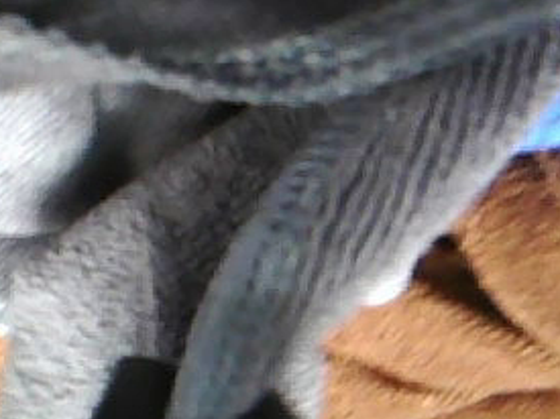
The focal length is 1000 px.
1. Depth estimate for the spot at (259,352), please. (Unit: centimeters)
10.7 centimeters
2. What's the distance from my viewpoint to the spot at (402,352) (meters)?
0.213 meters
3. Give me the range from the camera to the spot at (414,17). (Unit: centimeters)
10.0 centimeters
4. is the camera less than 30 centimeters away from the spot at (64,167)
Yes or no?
yes
